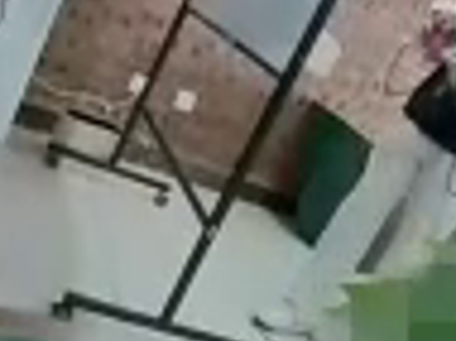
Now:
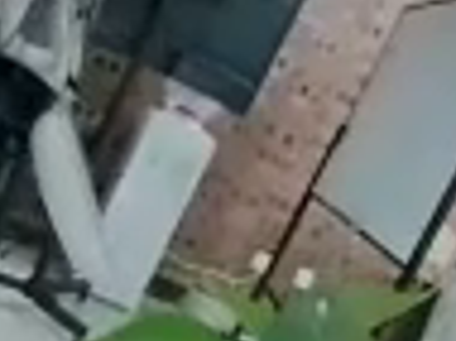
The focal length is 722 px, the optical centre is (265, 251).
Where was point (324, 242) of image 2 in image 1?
[204, 60]
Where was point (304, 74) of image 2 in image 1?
out of view
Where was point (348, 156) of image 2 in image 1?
out of view
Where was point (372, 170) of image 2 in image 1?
out of view
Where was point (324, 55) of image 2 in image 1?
out of view
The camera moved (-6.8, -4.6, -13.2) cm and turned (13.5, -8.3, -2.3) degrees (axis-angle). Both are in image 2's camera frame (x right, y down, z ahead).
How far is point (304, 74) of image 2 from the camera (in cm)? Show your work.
In image 1: out of view, so can't triangulate
Estimated depth: about 349.8 cm
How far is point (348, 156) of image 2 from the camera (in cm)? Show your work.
In image 1: out of view, so can't triangulate
Estimated depth: about 287.6 cm
